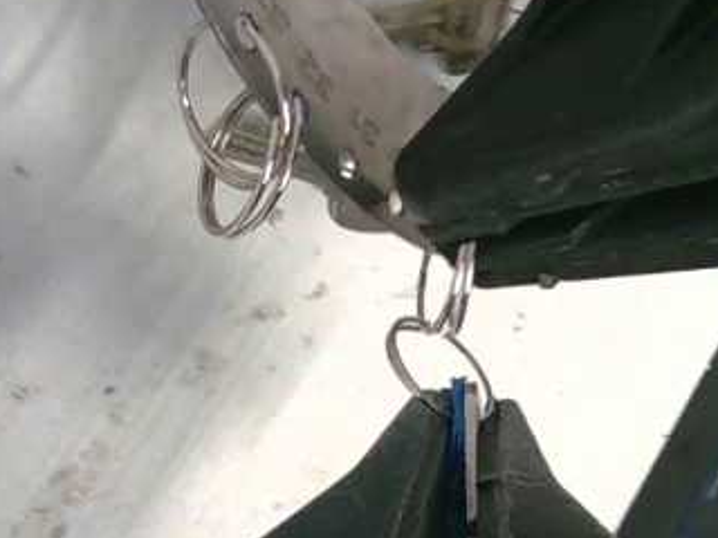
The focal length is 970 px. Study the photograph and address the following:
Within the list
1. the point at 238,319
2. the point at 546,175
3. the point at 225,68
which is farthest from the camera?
the point at 238,319

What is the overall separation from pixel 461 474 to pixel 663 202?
0.043 m

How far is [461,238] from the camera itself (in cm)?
13.3

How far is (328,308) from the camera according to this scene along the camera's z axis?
0.707ft

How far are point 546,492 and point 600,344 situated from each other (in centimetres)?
21.1

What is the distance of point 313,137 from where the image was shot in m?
0.141

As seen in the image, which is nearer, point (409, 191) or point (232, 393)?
point (409, 191)

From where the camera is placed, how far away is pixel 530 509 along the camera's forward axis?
3.69 inches

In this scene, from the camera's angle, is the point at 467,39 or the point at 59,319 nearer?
the point at 59,319

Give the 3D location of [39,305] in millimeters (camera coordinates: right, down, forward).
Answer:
(-52, 6, 169)

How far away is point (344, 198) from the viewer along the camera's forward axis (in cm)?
14.6

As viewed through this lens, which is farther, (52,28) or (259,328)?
(259,328)

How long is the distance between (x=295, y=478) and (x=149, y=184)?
82 mm

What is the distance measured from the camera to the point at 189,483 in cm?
20.3

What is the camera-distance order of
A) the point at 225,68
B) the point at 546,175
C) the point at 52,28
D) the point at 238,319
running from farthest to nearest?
the point at 238,319
the point at 225,68
the point at 52,28
the point at 546,175

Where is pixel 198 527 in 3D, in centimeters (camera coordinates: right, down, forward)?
(-3.3, 5.5, 20.9)

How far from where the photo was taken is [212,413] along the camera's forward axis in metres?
0.202

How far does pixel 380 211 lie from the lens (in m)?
0.146

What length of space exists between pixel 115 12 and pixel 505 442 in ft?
0.313

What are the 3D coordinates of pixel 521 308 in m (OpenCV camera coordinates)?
(0.046, 0.011, 0.266)

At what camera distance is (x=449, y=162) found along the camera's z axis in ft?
0.409

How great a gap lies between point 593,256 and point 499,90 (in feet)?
0.081

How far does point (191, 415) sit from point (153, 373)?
1.4 centimetres
